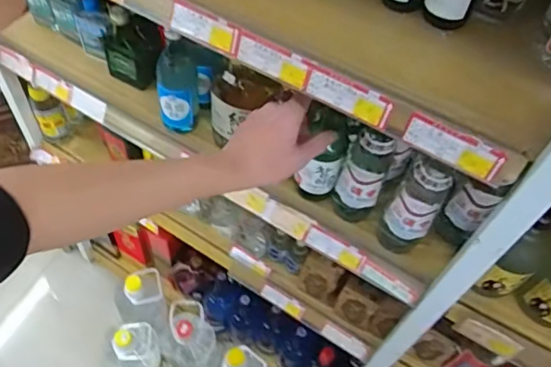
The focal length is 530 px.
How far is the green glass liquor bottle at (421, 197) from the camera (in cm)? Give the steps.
Opposite edges: (437, 164), (389, 250)
Physical size ≈ 13.1 cm
Apparent size = √((437 − 389)² + (250 − 164)²) = 98 px
Depth = focal length × physical size / apparent size = 530 × 13.1 / 98 = 70.8 cm
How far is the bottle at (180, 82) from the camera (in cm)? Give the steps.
Opposite edges: (173, 32), (180, 133)
Physical size ≈ 16.0 cm
Apparent size = √((180 − 173)² + (133 − 32)²) = 101 px
Depth = focal length × physical size / apparent size = 530 × 16.0 / 101 = 84.0 cm
